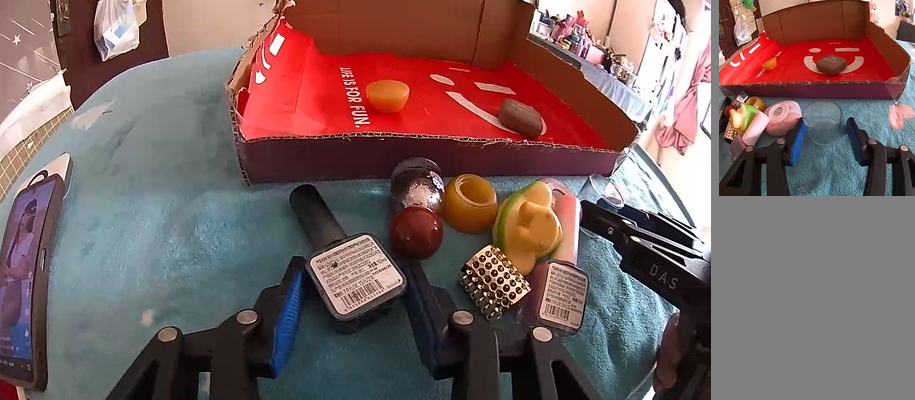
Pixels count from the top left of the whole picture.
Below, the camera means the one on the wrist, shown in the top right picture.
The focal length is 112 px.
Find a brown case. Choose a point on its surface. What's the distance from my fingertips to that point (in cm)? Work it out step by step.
Where the fingertips would meet: at (827, 122), depth ≈ 12.9 cm
Brown case: at (831, 64), depth ≈ 18.9 cm
Ahead = object depth - fingertip depth = 18.9 - 12.9 = 6.0 cm
Right of the fingertips ≈ 0.8 cm
Down from the fingertips ≈ -8.3 cm
Total distance = √(ahead² + right² + down²) = √(6.0² + 0.8² + (-8.3)²) = 10.3 cm
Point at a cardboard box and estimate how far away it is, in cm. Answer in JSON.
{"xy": [807, 89], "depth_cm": 13.7}
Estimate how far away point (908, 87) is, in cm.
15.8
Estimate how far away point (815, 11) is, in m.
0.27
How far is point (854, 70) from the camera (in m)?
0.20
